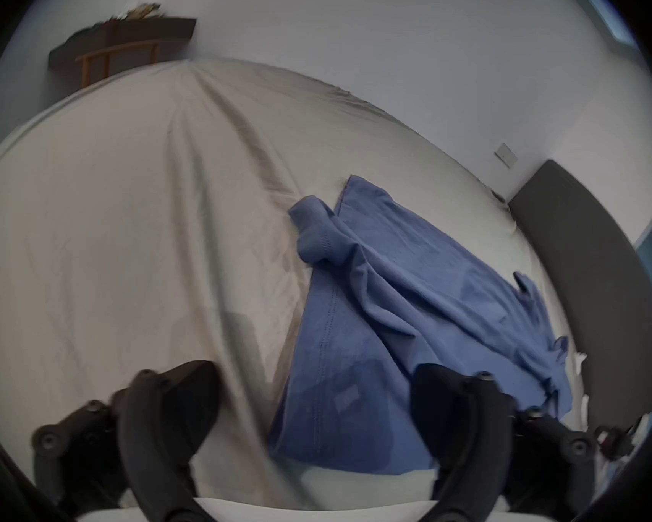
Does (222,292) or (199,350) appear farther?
(222,292)

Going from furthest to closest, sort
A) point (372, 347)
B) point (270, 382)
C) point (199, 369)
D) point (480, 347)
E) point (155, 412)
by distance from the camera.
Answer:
point (480, 347) → point (372, 347) → point (270, 382) → point (199, 369) → point (155, 412)

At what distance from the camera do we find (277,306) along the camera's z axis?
0.442 feet

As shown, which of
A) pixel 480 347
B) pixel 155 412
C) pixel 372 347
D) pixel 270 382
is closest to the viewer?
pixel 155 412

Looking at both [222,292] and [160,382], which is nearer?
[160,382]

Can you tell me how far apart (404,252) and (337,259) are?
3.91 inches

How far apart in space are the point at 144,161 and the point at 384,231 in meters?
0.271

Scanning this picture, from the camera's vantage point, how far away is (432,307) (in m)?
0.192

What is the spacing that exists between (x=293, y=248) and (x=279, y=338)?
0.072 metres

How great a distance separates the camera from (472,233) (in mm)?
381

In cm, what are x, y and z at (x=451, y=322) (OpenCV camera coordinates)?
(13.2, 6.4, 19.8)

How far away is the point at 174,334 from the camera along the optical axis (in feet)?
0.320

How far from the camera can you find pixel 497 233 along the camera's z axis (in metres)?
0.503

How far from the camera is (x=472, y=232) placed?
38.8 centimetres

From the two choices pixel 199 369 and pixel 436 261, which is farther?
pixel 436 261

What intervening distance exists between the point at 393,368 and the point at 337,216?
0.479 ft

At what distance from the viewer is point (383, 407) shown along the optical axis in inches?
4.68

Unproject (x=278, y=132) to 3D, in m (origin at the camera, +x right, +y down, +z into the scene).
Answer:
(-0.071, -0.198, 0.293)

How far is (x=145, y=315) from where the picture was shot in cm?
9.4

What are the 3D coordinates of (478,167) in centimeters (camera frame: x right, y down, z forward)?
(93.6, -56.6, 104.1)

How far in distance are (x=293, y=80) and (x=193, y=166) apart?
0.814 m

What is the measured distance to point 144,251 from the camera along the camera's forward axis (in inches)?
4.49

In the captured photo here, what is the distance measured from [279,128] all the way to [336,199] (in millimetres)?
185
